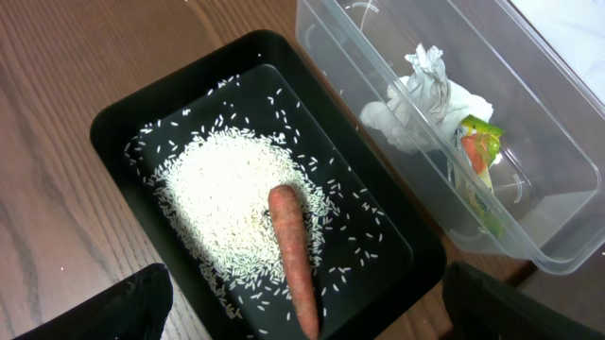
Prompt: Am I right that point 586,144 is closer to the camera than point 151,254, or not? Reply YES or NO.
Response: NO.

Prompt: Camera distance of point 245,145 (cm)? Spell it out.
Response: Twenty-nine centimetres.

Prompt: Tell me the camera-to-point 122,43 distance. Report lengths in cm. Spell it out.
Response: Thirty-one centimetres.

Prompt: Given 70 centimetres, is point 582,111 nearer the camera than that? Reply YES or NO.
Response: YES.

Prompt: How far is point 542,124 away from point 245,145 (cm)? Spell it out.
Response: Twenty-eight centimetres.

